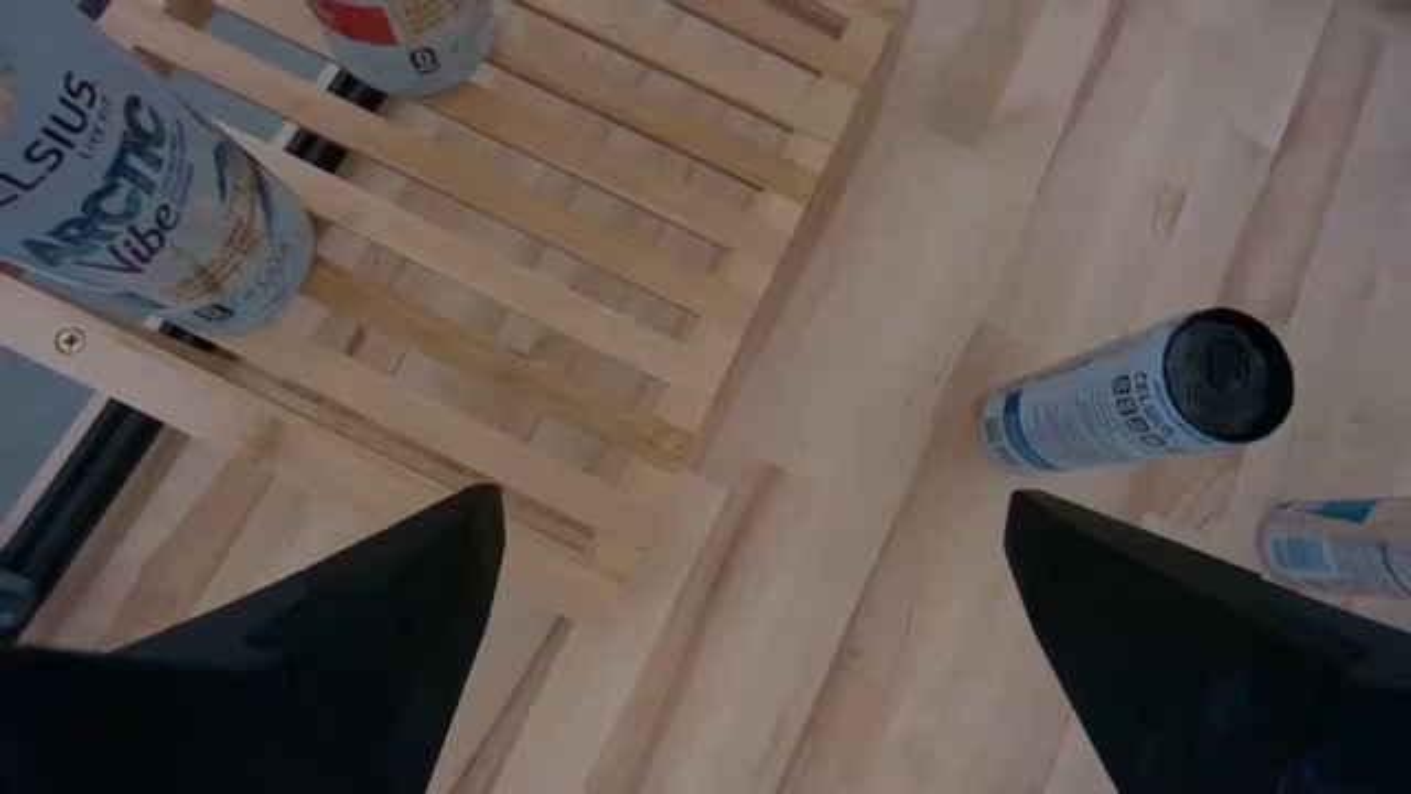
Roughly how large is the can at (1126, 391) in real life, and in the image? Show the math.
Physical size ≈ 15.6 cm
Edges: (983, 409), (1290, 371)
Size in pixels = √((1290 − 983)² + (409 − 371)²) = 309 px
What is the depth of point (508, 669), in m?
0.380
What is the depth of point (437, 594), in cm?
8.3
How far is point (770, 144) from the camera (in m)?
0.267
